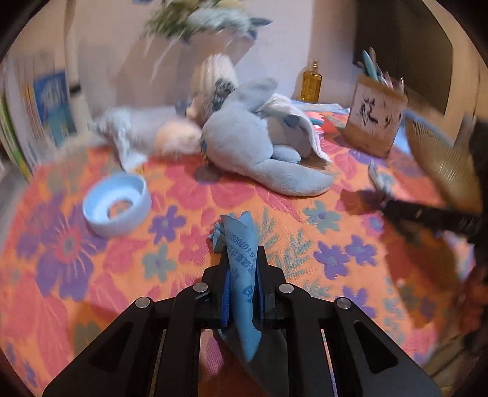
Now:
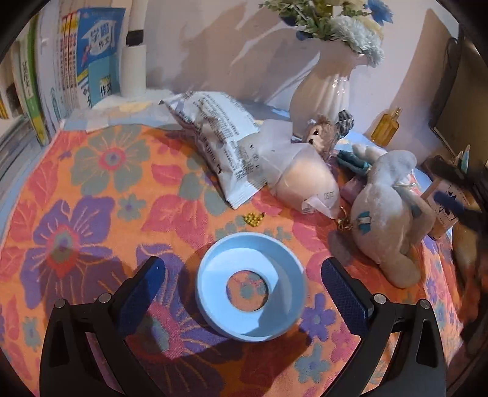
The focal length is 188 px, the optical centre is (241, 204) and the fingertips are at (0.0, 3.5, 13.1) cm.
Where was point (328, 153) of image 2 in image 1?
[205, 115]
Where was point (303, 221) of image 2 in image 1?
[175, 165]
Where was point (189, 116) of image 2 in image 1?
[102, 128]
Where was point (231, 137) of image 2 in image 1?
[121, 130]
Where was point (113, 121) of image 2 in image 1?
[69, 150]
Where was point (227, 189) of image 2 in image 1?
[122, 162]
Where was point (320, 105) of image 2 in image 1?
[204, 84]
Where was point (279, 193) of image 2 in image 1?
[155, 152]
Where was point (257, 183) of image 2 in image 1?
[146, 153]
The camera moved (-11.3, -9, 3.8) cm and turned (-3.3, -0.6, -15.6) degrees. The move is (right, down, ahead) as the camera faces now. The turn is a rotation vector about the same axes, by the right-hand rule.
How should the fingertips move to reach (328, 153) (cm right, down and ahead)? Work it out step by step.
In image 1: (205, 115)
Lens distortion: too large to triangulate
Estimated depth: about 19.6 cm
Right of the camera: about 10.1 cm
Down from the camera: about -5.9 cm
Offset = (right, down, depth) - fingertips = (10.1, -5.9, 19.6) - (0.0, 3.5, 13.1) = (10.1, -9.4, 6.5) cm
Between the fingers? no
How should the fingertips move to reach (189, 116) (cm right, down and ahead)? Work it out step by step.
In image 1: (102, 128)
Lens distortion: too large to triangulate
Estimated depth: about 15.6 cm
Right of the camera: about -4.9 cm
Down from the camera: about -8.1 cm
Offset = (right, down, depth) - fingertips = (-4.9, -8.1, 15.6) - (0.0, 3.5, 13.1) = (-4.9, -11.6, 2.5) cm
Between the fingers? no
